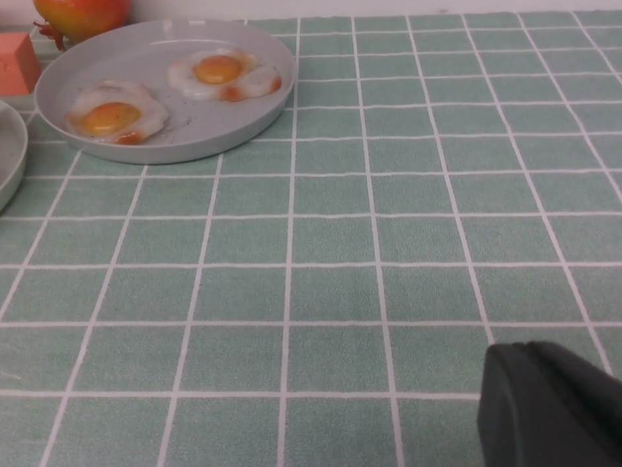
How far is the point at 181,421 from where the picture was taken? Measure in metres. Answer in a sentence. From where the picture was taken, the point at 181,421 is about 0.254 metres away.
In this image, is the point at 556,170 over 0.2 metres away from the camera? Yes.
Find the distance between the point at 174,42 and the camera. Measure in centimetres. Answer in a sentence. Seen from the camera, the point at 174,42 lies at a depth of 51.1 centimetres.
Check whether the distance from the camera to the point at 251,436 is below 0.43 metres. Yes.
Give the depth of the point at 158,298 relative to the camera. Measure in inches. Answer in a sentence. The range from the camera to the point at 158,298 is 12.1 inches.
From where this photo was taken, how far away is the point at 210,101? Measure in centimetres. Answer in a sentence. From the viewpoint of this photo, the point at 210,101 is 44.6 centimetres away.
